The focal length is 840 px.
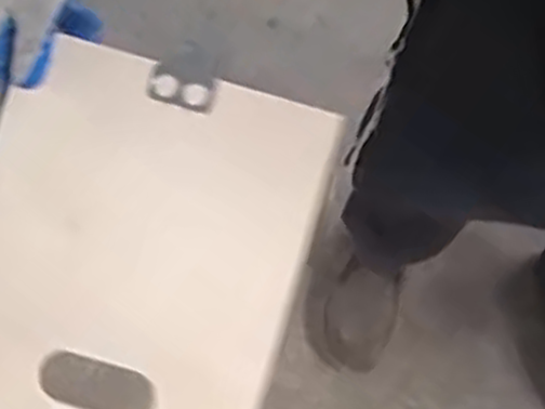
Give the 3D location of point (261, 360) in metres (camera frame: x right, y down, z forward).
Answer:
(-0.009, 0.117, 0.629)

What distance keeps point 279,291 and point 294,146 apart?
0.359 feet

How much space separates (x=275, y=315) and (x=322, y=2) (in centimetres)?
97.0

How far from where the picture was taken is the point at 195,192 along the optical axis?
623 millimetres

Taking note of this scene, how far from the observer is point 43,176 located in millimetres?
606

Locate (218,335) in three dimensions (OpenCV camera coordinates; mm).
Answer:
(-41, 98, 625)

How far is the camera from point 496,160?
0.829 meters

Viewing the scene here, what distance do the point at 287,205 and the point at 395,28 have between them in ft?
3.037

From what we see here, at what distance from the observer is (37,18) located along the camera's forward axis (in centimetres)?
57.3

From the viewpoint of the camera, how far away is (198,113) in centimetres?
62.2

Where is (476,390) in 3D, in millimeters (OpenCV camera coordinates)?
(300, 274, 1273)

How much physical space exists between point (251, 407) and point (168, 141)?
20.8 centimetres

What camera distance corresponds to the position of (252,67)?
1444 mm

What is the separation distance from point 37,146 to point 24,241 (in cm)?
7.1

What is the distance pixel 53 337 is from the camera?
24.19 inches

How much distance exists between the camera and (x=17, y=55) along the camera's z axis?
59.9 centimetres

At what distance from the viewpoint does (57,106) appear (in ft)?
1.995
